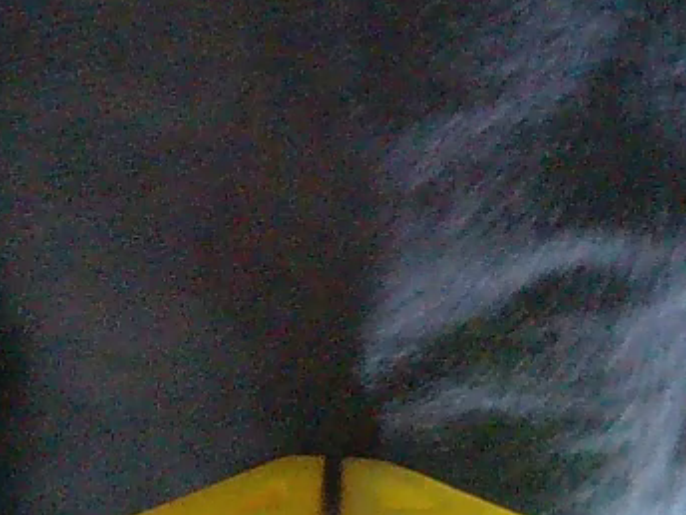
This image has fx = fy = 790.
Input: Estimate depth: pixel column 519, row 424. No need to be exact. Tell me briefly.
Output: Roughly 88 mm.
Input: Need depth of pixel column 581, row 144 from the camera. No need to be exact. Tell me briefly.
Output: Approximately 78 mm.
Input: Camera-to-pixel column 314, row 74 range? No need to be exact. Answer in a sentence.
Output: Pixel column 314, row 74 sits about 76 mm away.
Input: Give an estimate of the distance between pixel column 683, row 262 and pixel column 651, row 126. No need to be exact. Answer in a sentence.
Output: I'd say 16 mm.
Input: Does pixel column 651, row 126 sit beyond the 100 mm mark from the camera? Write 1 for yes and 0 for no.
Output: 0
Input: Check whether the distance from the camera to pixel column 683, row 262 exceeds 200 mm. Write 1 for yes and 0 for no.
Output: 0
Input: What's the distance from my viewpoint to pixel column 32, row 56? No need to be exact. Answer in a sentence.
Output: That's 77 mm.
